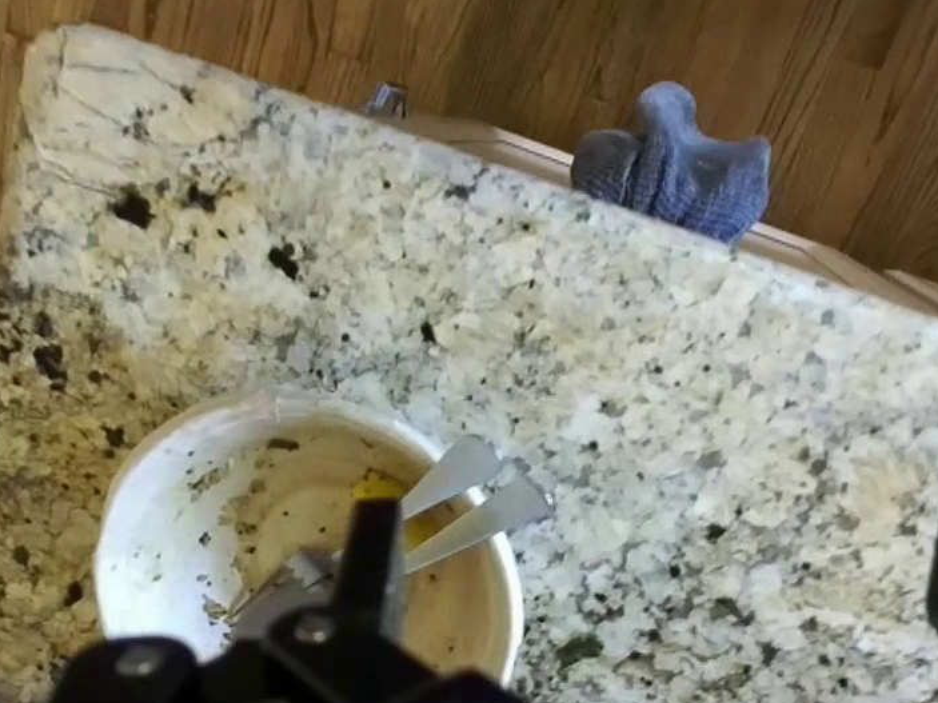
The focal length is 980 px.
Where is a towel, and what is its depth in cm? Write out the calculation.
Position in the image: (674, 176)
Edges: (603, 129), (769, 187)
Apparent size = √((769 - 603)² + (187 - 129)²) = 176 px
True size ≈ 10.5 cm
Distance from the camera = focal length × true size / apparent size = 980 × 10.5 / 176 = 58.5 cm
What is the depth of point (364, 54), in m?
1.331
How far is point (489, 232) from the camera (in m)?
0.451
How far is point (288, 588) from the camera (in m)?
0.506
